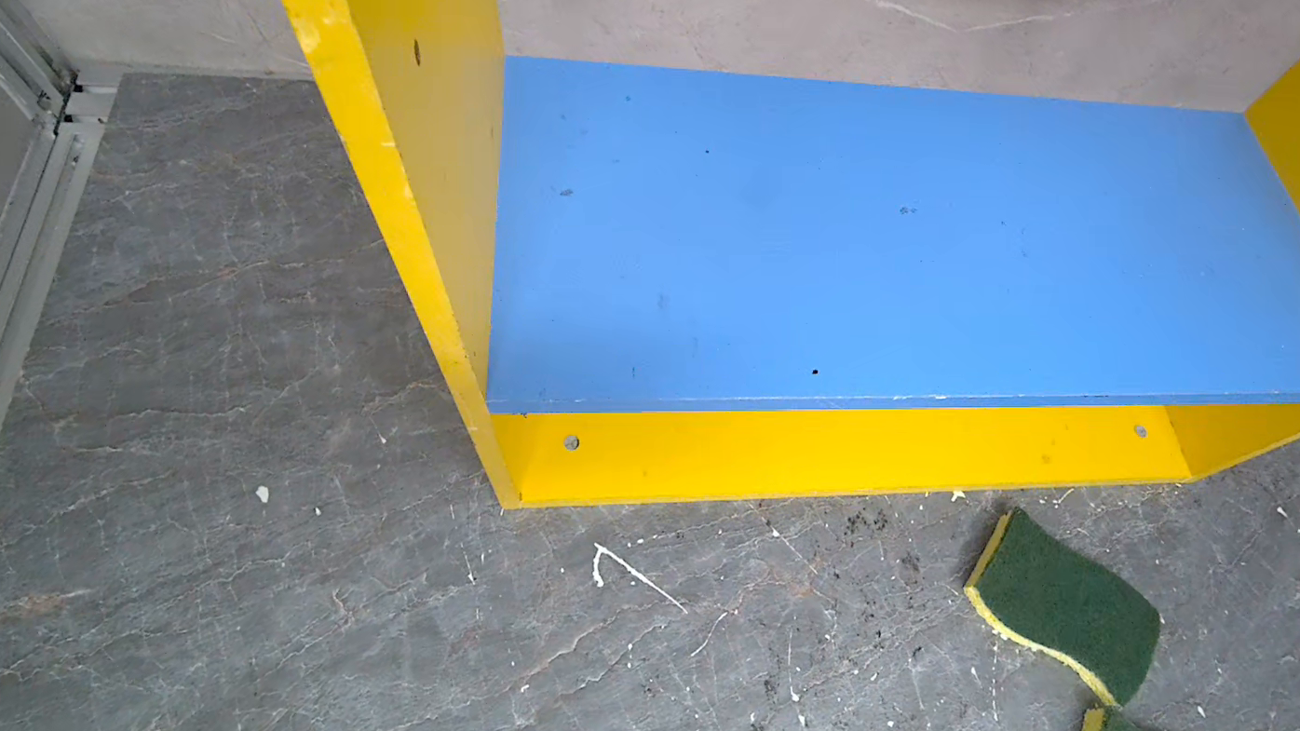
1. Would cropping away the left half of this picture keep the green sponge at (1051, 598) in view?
Yes.
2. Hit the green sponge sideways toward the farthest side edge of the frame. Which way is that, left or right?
Left.
